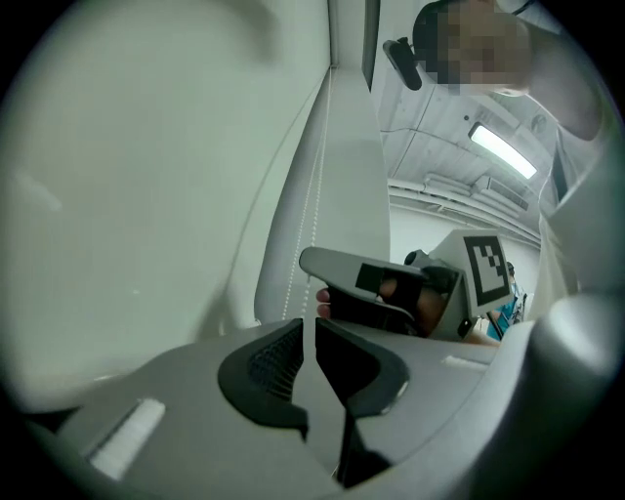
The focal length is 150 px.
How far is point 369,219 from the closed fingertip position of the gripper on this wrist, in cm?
21.4

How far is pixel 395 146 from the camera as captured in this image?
1.43 metres

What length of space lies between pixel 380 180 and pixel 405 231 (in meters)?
2.05

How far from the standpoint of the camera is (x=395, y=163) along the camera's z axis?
5.472 ft

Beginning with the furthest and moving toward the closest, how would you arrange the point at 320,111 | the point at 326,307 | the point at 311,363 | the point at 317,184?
the point at 320,111 → the point at 317,184 → the point at 311,363 → the point at 326,307

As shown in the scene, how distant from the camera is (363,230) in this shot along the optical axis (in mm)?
258

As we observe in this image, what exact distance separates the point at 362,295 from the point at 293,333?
0.180 feet

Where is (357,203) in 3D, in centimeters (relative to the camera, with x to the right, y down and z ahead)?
(9.2, -8.9, 27.5)

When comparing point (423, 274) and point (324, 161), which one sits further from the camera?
point (324, 161)

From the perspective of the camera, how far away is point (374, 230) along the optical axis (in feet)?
0.84

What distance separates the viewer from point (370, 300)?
97 millimetres

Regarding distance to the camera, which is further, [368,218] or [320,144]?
[320,144]

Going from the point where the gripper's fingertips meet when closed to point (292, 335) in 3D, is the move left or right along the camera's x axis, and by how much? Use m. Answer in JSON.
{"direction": "left", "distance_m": 0.020}

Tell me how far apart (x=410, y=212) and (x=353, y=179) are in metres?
2.27

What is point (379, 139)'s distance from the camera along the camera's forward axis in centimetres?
32.6

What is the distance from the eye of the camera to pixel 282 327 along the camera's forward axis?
9.1cm

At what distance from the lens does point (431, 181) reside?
1492mm

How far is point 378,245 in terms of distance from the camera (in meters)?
0.25

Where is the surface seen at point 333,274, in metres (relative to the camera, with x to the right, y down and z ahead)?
(0.018, 0.021, 0.115)

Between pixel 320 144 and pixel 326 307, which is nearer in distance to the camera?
pixel 326 307

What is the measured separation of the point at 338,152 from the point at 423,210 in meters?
2.32

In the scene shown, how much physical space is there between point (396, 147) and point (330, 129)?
1.72 metres

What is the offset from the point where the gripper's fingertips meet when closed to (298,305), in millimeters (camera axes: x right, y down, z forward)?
(-28, 36, 114)

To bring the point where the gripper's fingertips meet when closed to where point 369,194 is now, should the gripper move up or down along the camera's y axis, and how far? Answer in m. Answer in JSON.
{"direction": "up", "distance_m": 0.164}

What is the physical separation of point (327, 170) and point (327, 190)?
0.06 metres

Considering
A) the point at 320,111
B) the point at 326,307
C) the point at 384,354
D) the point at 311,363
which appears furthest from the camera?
the point at 320,111

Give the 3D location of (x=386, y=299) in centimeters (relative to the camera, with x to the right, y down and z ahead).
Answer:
(5.7, 3.8, 10.2)
